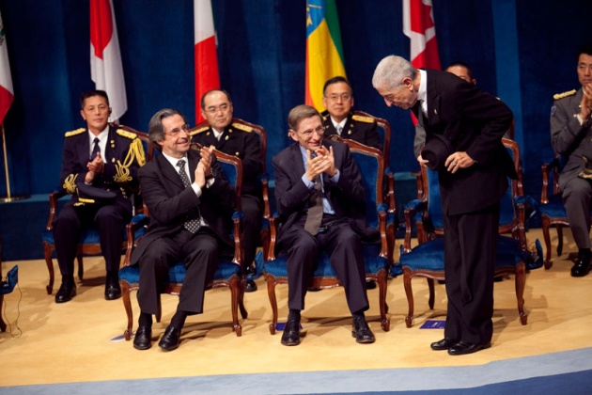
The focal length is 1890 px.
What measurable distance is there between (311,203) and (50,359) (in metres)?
1.81

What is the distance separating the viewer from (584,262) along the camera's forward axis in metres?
12.8

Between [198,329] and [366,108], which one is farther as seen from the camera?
[366,108]

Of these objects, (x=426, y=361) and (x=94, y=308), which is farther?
(x=94, y=308)

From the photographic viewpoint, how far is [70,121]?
1686cm

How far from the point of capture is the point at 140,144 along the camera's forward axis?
14.0 meters

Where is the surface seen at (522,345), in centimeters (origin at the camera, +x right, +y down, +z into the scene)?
(119, 78, 992)

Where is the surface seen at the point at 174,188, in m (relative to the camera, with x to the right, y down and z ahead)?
(-0.73, -0.05, 11.39)

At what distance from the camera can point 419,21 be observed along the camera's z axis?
51.5 ft

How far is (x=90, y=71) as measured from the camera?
16875mm

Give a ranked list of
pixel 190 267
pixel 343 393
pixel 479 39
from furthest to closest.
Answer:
pixel 479 39, pixel 190 267, pixel 343 393

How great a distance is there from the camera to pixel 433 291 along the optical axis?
11.6 meters

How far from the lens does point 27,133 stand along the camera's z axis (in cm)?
1700

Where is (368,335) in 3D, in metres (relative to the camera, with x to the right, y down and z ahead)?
(0.40, 0.76, 10.41)

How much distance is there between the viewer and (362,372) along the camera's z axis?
30.7 feet

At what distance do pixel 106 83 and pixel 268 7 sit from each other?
159 centimetres

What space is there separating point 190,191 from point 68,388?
188 cm

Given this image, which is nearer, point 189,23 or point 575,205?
point 575,205

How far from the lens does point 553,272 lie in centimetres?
1310

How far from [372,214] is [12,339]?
92.9 inches

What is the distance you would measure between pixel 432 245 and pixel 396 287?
6.81ft

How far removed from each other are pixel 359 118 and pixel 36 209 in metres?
3.63

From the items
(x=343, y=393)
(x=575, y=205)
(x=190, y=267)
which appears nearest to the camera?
(x=343, y=393)
